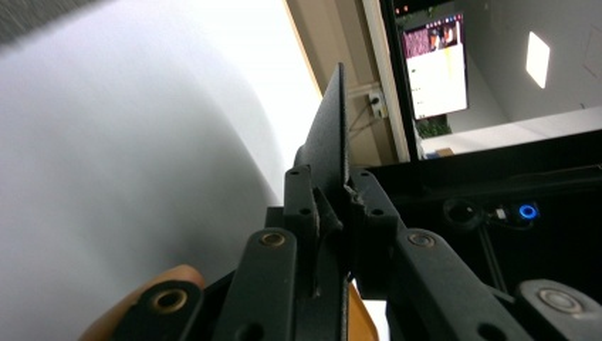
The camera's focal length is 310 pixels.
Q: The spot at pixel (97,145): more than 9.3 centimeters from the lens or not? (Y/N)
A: Y.
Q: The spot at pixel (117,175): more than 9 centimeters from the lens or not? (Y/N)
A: Y.
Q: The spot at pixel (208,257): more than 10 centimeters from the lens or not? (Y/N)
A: Y.
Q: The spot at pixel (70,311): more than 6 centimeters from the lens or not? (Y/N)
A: Y.
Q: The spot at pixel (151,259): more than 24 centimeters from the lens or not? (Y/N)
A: N.
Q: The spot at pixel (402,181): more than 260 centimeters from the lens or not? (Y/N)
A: N.
